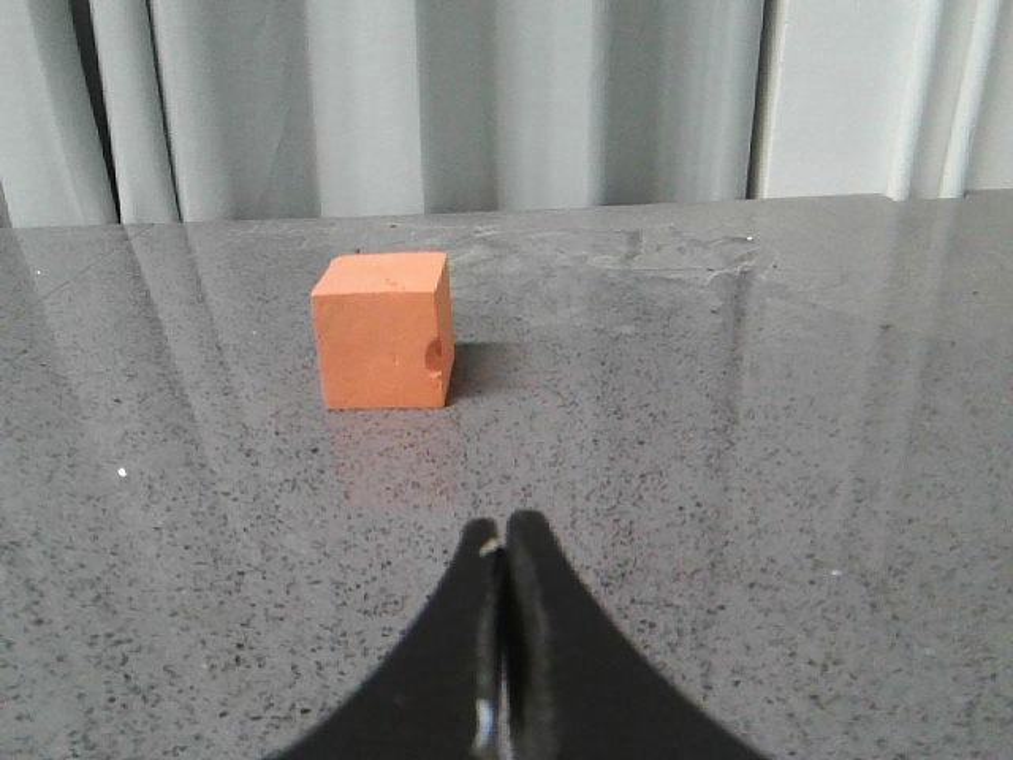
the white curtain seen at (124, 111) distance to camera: 68.6 cm
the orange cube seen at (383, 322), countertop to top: 6.2 cm
